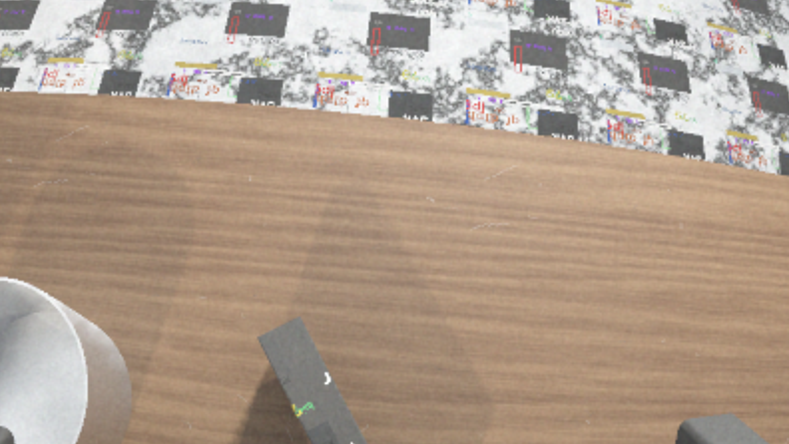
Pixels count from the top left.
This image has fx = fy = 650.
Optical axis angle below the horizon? 70 degrees
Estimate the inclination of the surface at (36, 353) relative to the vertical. 90 degrees
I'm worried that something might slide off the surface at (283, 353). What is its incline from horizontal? 0 degrees
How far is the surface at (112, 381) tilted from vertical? 2 degrees
